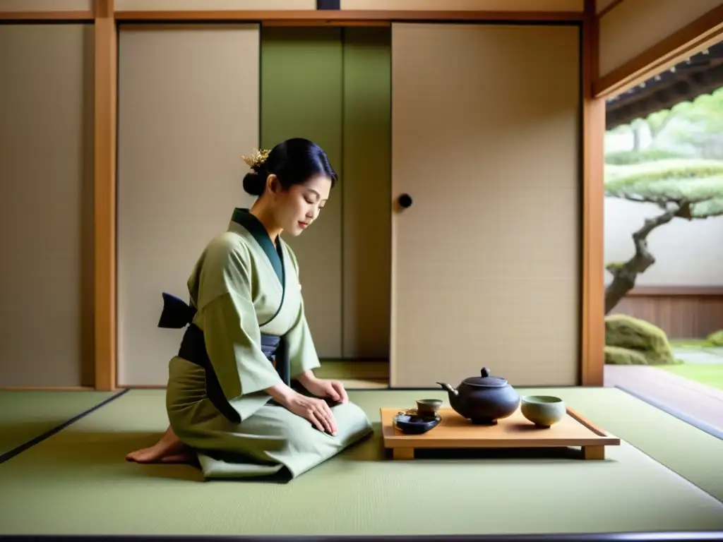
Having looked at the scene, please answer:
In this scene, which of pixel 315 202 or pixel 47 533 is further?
pixel 315 202

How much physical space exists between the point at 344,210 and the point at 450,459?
2891mm

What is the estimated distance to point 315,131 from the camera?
4.80 metres

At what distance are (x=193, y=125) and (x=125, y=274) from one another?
943 mm

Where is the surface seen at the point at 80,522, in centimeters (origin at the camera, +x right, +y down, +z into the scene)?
(-73, 65, 165)

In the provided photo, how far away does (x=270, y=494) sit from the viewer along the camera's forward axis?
1.88 m

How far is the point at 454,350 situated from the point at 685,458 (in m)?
1.55

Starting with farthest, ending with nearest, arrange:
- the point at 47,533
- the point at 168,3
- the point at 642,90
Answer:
the point at 642,90, the point at 168,3, the point at 47,533

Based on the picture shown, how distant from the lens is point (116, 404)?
321cm

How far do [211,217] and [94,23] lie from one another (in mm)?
1289

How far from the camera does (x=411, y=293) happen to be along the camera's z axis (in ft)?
12.0

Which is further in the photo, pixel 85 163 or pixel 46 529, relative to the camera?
pixel 85 163

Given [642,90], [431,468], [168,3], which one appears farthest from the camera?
[642,90]

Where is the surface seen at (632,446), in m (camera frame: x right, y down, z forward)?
(1.03, 0.66, 2.41)

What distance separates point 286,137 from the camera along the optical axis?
4840 millimetres

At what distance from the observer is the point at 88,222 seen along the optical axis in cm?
365

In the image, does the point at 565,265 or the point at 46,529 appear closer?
the point at 46,529

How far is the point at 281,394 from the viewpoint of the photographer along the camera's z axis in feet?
6.96

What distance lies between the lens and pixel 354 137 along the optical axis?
15.9 feet

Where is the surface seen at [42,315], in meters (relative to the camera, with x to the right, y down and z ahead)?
(-1.83, 0.25, 3.66)

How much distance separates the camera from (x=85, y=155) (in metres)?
3.65

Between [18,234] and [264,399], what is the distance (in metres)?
2.33

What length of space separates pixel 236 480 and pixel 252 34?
8.52 ft
